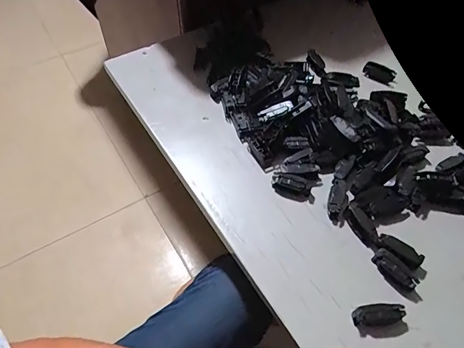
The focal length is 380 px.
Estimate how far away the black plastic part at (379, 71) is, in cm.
58.7
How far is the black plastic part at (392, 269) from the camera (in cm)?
39.2
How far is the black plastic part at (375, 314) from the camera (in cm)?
36.6
